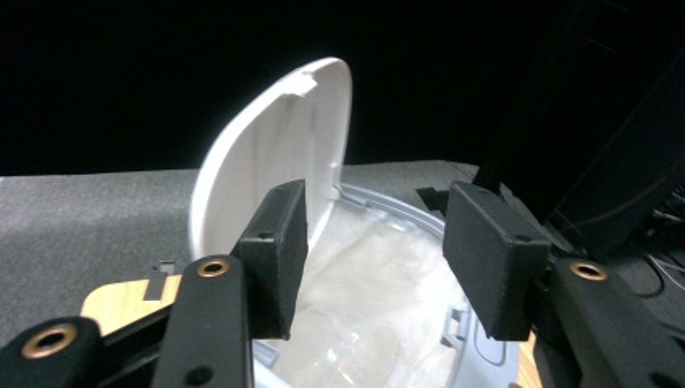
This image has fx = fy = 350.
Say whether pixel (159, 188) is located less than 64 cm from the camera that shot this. No.
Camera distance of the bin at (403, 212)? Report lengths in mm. 305 mm.
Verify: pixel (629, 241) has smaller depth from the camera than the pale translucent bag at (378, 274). No.
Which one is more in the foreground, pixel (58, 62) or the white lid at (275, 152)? The white lid at (275, 152).
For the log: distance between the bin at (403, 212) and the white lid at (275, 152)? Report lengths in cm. 15.1 cm.
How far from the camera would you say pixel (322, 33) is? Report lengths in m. 1.063 m.
